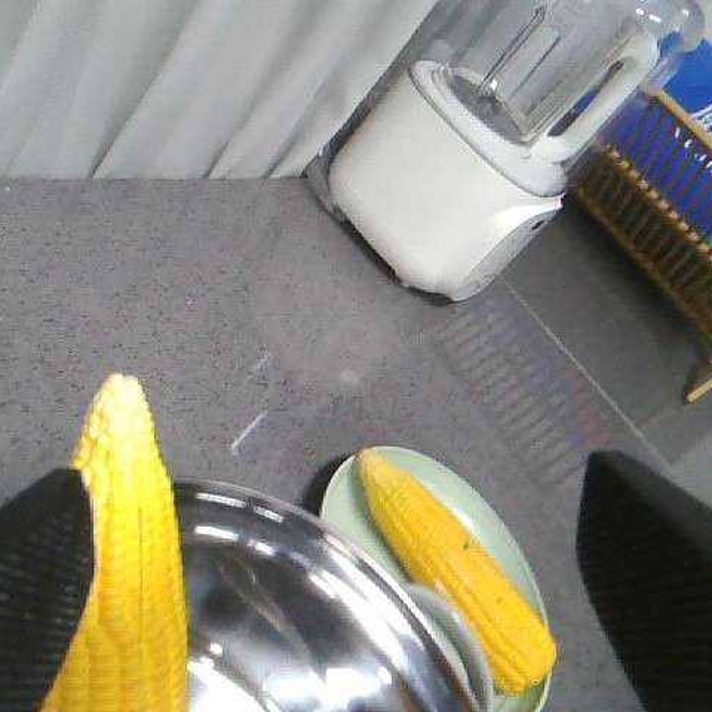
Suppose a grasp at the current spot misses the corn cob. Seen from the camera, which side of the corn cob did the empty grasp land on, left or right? Left
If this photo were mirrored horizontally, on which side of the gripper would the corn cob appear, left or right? Left
